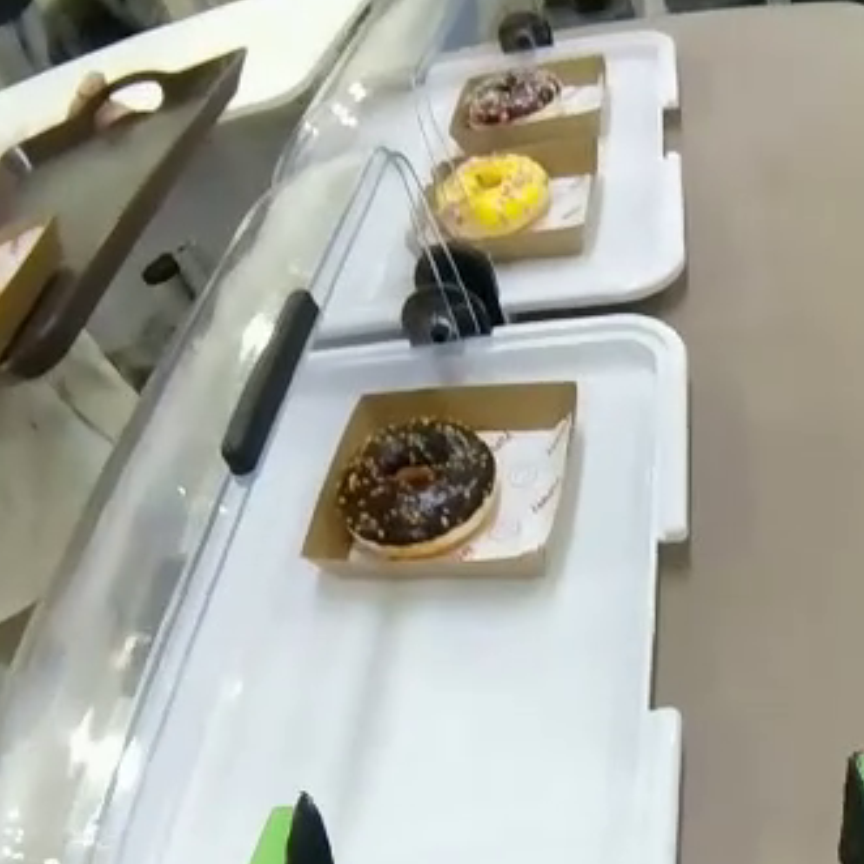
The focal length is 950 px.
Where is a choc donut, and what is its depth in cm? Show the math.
Pixel: (416, 481)
Edges: (338, 482), (494, 482)
Size in pixels = 494 − 338 = 156 px
True size ≈ 9.1 cm
Distance = focal length × true size / size in pixels = 950 × 9.1 / 156 = 55.4 cm
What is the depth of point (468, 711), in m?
0.461
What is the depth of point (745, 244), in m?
0.654
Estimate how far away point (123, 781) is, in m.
0.277
